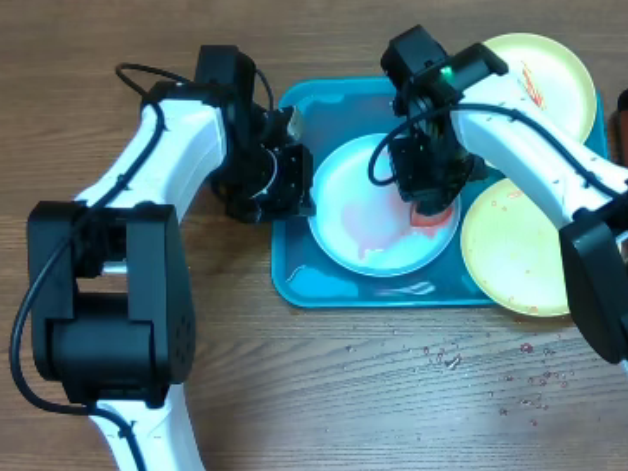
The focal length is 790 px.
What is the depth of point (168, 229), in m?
0.512
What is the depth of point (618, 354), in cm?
57.6
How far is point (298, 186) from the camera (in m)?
0.837
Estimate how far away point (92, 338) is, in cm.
51.7
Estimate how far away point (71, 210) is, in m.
0.518
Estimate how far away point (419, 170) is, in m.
0.851
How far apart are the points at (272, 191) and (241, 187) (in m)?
0.038
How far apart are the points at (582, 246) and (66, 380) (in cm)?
35.9
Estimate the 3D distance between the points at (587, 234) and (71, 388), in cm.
36.6
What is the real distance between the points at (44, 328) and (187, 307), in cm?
9.3
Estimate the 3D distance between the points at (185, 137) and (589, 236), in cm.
31.8
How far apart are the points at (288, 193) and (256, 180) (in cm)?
4.2
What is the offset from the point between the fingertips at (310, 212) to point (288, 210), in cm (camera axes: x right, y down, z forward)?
-1.5, 0.0, -8.5
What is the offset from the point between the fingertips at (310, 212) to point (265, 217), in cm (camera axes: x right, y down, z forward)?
-4.1, 0.7, -7.7
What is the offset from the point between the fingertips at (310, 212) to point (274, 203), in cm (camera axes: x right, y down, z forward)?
-2.8, -0.7, -10.0
